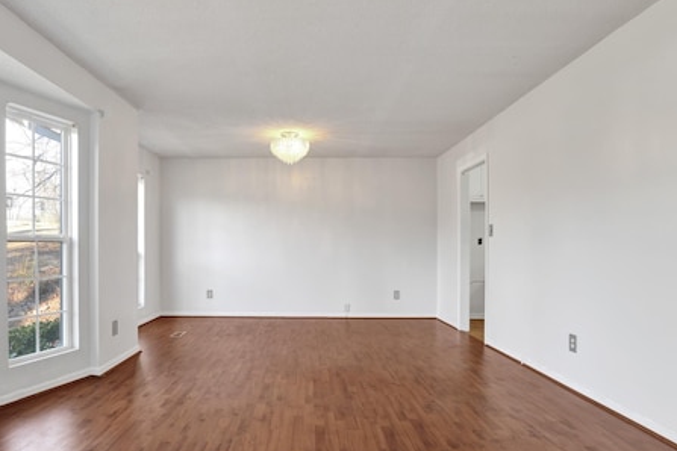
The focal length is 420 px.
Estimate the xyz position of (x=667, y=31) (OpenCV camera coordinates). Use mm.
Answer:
(1918, -1131, 2751)

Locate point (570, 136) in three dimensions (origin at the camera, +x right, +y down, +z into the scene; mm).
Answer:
(1855, -698, 3641)

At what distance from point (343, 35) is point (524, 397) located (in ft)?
9.90

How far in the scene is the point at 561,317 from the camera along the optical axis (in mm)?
3614

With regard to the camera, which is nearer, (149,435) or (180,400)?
(149,435)

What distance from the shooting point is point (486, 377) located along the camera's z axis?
12.4 feet

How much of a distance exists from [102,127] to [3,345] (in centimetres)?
202

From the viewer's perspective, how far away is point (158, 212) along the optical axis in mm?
6722

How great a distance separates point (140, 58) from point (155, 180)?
366cm

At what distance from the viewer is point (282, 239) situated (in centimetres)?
690

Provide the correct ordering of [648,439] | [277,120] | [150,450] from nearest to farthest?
1. [150,450]
2. [648,439]
3. [277,120]

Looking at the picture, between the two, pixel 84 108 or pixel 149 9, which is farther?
pixel 84 108

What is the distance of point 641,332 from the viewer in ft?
9.19

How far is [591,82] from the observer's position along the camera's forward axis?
3401 mm

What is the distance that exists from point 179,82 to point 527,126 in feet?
10.9

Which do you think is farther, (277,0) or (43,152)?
(43,152)

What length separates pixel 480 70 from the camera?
148 inches

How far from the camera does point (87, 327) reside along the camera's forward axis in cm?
353

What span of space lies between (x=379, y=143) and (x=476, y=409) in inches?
159

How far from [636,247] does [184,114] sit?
4.32 metres

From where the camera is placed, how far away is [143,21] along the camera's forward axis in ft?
9.10

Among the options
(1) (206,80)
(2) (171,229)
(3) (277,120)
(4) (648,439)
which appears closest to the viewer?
(4) (648,439)

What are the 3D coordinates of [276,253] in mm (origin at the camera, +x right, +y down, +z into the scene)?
(-1074, 490, 6887)
